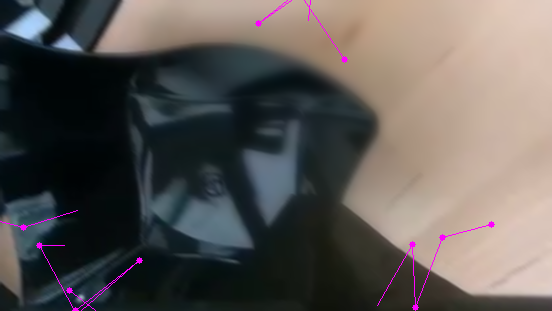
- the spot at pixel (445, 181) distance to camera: 11.3cm.
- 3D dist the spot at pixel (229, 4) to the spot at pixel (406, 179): 6.5cm.
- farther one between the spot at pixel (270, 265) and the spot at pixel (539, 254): The spot at pixel (539, 254).
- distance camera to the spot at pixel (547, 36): 9.4cm.
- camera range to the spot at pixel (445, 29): 9.9cm.
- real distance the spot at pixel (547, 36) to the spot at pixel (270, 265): 8.0cm.
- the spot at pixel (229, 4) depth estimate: 10.8cm.
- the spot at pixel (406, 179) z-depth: 11.5cm.
